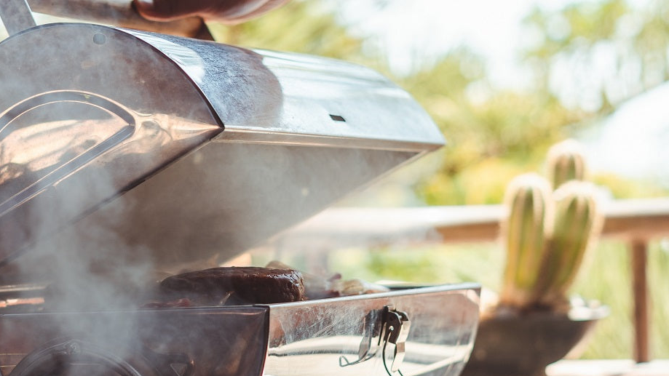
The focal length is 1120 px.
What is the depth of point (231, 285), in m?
1.298
